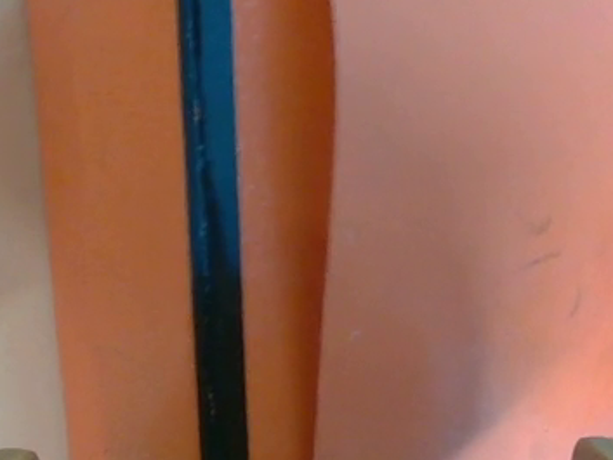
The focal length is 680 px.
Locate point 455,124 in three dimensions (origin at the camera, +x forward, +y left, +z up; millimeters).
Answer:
(86, -19, 13)

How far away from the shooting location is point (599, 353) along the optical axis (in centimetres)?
11.9

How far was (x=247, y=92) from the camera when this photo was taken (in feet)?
0.23

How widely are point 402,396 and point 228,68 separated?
48mm

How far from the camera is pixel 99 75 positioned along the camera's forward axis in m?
0.09

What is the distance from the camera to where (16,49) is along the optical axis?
0.390ft

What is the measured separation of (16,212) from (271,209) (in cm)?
7.1

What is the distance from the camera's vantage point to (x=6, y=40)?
0.12 metres

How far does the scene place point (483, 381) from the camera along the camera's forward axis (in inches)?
3.93

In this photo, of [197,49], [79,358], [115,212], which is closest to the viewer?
[197,49]

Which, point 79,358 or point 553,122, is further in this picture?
point 79,358

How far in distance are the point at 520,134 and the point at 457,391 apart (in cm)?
3.7

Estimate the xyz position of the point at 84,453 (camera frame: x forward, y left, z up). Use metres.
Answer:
(0.126, 0.042, -0.042)

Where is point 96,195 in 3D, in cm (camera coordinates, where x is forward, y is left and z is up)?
(9.7, 3.0, 0.5)

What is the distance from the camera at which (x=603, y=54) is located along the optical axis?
0.336 ft

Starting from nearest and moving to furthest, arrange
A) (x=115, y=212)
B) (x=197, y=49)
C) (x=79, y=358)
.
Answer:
(x=197, y=49) < (x=115, y=212) < (x=79, y=358)

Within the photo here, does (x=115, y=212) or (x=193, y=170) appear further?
(x=115, y=212)

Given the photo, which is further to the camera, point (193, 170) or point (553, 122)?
point (553, 122)

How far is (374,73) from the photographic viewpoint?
7.7 cm

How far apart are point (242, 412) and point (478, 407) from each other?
4.1 centimetres

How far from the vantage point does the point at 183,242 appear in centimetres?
7.3

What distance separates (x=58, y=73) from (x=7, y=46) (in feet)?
0.06
